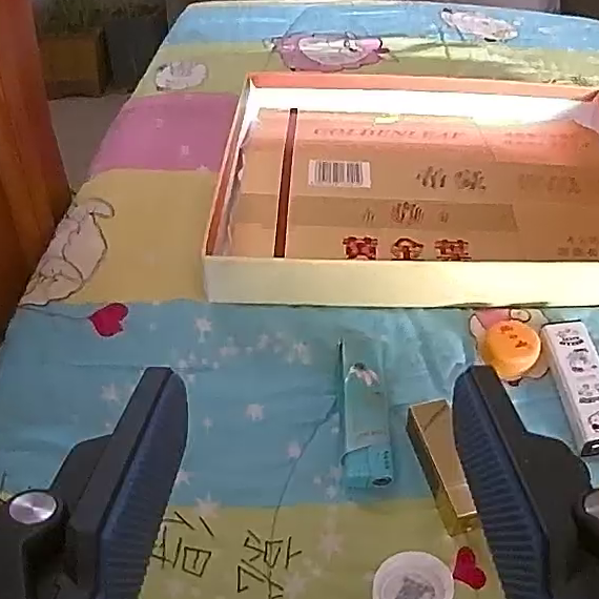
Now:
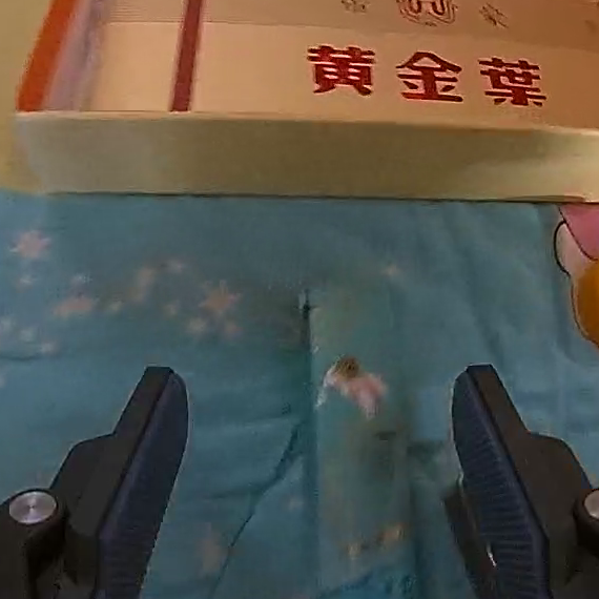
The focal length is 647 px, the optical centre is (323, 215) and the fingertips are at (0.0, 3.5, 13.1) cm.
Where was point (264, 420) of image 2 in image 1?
[321, 395]
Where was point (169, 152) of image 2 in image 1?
[274, 283]
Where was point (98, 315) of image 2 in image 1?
[241, 353]
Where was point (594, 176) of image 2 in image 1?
[488, 289]
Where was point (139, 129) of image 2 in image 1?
[260, 269]
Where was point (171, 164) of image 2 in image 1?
[275, 289]
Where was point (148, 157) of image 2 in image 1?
[264, 285]
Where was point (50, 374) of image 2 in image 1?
[217, 377]
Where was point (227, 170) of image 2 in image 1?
[301, 293]
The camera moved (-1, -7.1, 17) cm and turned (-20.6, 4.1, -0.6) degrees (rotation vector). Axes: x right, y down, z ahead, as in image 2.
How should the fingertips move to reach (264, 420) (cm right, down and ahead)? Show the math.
In image 1: (321, 395)
Lens distortion: small
With the camera's turn undone = (321, 395) rotated by (20.6, -4.1, 0.6) degrees = (274, 158)
Parallax in y = 158 - 420 = -262 px
Pixels from centre = 158 - 215 = -57 px
Depth = (focal length × move down - pixels from centre × move ahead) / parallax = (647 × (-7.1) - (-57) × 17) / (-262) = (-4593.7 - (-969)) / (-262) = -3624.7 / (-262) = 13.8 cm
Right of the camera ≈ -1.3 cm
Down from the camera ≈ 4.6 cm
Offset = (right, down, depth) - fingertips = (-1.3, 4.6, 13.8) - (0.0, 3.5, 13.1) = (-1.3, 1.1, 0.7) cm
Between the fingers? maybe
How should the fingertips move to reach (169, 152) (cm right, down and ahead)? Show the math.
In image 1: (274, 283)
Lens distortion: small
With the camera's turn undone = (274, 283) rotated by (20.6, -4.1, 0.6) degrees = (225, 45)
Parallax in y = 45 - 152 = -107 px
Pixels from centre = 45 - 215 = -170 px
Depth = (focal length × move down - pixels from centre × move ahead) / parallax = (647 × (-7.1) - (-170) × 17) / (-107) = (-4593.7 - (-2890)) / (-107) = -1703.7 / (-107) = 15.9 cm
Right of the camera = (x - centre x) × depth / focal length = (169 - 323) × 15.9 / 647 = -3.8 cm
Down from the camera = (y - centre y) × depth / focal length = (152 - 215) × 15.9 / 647 = -1.5 cm
Offset = (right, down, depth) - fingertips = (-3.8, -1.5, 15.9) - (0.0, 3.5, 13.1) = (-3.8, -5.0, 2.8) cm
Between the fingers? no
